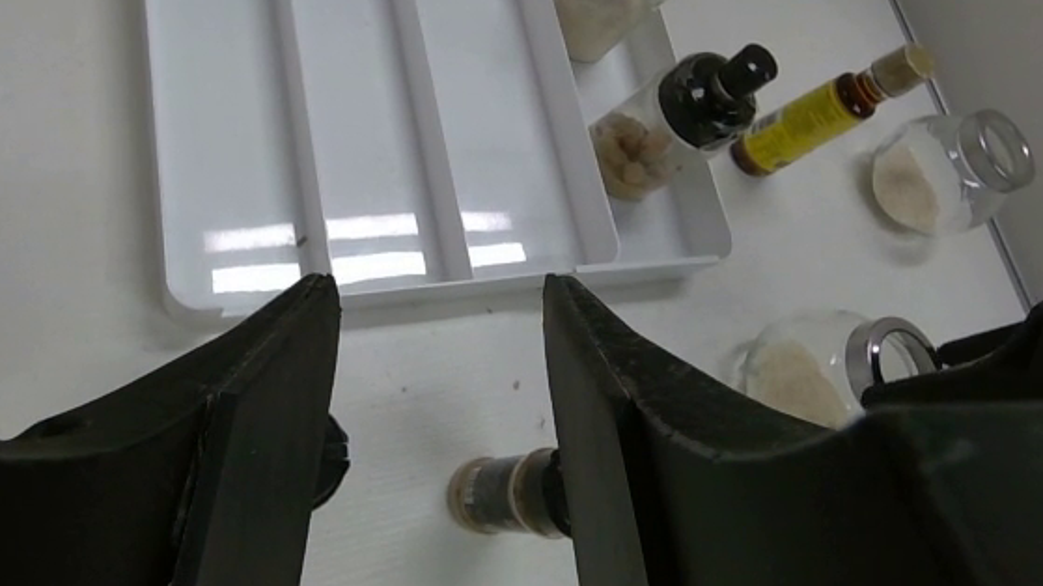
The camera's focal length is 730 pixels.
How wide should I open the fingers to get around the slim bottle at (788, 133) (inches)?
1.4 inches, roughly.
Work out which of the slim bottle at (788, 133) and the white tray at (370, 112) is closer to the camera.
Closer: the white tray
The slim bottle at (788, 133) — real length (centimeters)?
Estimated 15.5 centimeters.
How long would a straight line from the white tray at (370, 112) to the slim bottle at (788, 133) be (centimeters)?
Just about 31.7 centimeters.
